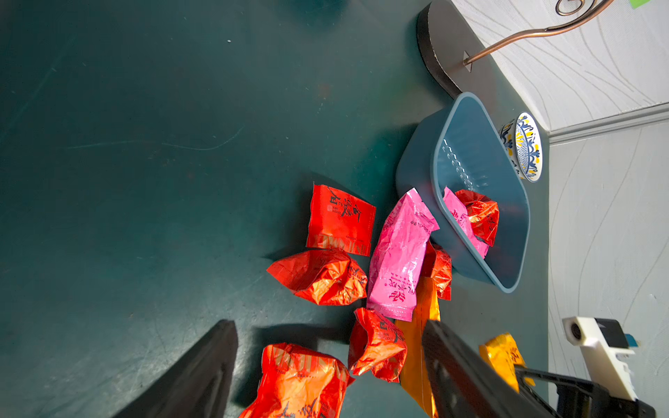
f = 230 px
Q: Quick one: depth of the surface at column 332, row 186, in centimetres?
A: 24.4 cm
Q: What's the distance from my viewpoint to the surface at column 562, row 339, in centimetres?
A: 56.6 cm
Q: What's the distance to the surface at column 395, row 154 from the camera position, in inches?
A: 11.8 in
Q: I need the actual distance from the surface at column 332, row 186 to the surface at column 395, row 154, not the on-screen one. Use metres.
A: 0.108 m
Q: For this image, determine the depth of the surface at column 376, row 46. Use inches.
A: 11.6 in
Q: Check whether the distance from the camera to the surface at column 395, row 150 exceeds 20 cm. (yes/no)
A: yes
